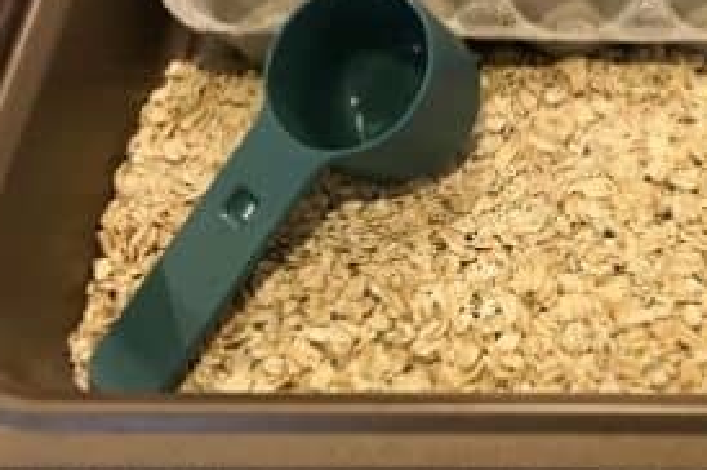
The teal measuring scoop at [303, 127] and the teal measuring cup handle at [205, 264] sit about 55 millimetres from each other.
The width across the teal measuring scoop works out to 47 millimetres.
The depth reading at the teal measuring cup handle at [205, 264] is 566 millimetres.
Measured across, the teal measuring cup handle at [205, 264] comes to 21 millimetres.
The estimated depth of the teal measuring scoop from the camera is 599 millimetres.
